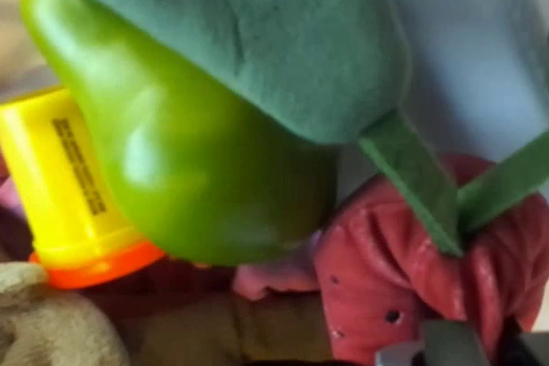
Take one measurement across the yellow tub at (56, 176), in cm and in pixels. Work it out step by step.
Real span ≈ 5.8 cm
Edges: (7, 102), (112, 280)
Apparent span = √((112 - 7)² + (280 - 102)²) = 207 px
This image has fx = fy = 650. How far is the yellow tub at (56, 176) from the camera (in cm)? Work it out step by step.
Depth = focal length · real span / apparent span = 650 · 5.8 / 207 = 18.2 cm
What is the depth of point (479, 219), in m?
0.140
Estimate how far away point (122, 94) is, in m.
0.145
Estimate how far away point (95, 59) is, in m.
0.144
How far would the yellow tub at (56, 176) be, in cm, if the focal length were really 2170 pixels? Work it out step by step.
Depth = focal length · real span / apparent span = 2170 · 5.8 / 207 = 60.8 cm
